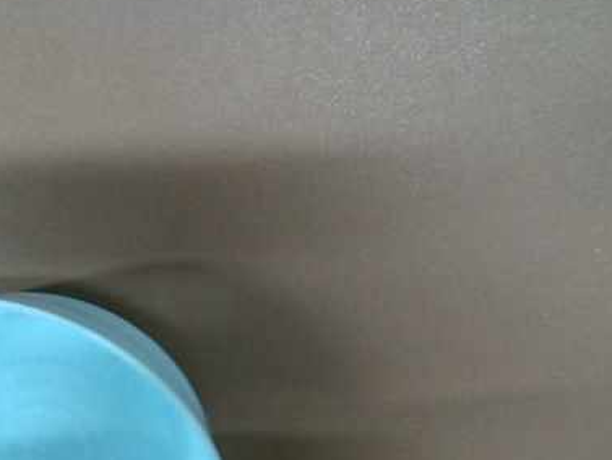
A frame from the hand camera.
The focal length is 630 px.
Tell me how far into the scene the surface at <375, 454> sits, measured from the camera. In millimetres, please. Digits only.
181
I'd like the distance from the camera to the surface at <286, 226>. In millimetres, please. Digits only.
169
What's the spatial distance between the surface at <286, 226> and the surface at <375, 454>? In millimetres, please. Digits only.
72
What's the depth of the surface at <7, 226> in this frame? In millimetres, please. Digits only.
165
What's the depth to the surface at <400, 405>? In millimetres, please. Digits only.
178
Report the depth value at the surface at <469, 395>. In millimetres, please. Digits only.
179
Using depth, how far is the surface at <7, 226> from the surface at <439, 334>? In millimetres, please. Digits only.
122
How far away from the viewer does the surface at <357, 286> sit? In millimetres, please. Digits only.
173
